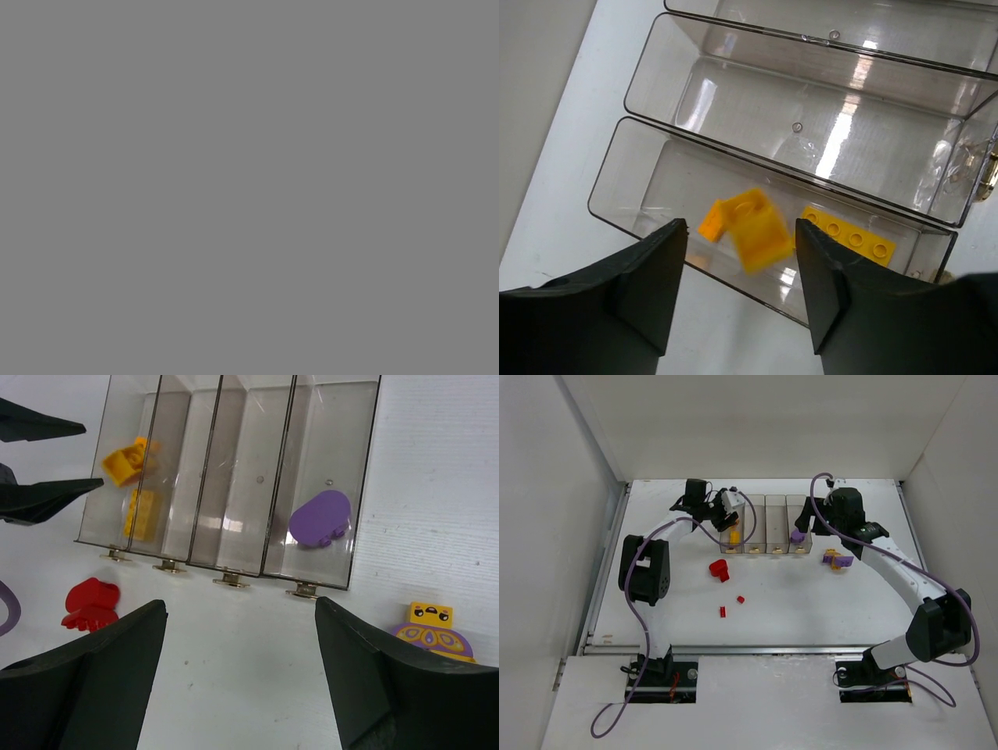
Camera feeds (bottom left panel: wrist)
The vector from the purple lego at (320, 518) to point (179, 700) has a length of 27.1 cm.
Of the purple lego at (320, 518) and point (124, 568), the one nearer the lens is the purple lego at (320, 518).
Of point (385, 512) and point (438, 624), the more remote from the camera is point (385, 512).
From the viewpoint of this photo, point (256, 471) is 36.1 cm away.
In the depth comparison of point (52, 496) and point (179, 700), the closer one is point (52, 496).
